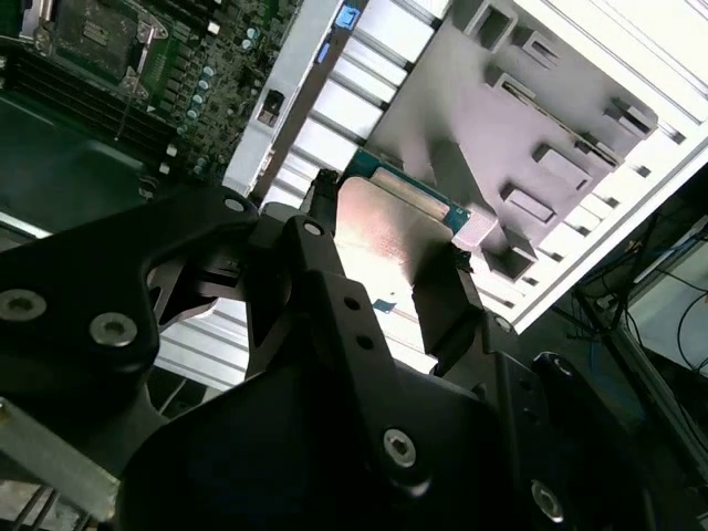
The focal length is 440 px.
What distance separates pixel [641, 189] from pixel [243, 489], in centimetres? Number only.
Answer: 50.4
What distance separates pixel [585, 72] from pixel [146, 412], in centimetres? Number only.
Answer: 43.0
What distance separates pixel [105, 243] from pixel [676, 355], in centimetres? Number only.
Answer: 189.9
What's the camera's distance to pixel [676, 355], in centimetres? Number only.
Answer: 152.5
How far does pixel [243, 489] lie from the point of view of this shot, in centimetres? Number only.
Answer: 5.6
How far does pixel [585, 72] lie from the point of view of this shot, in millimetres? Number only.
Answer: 375
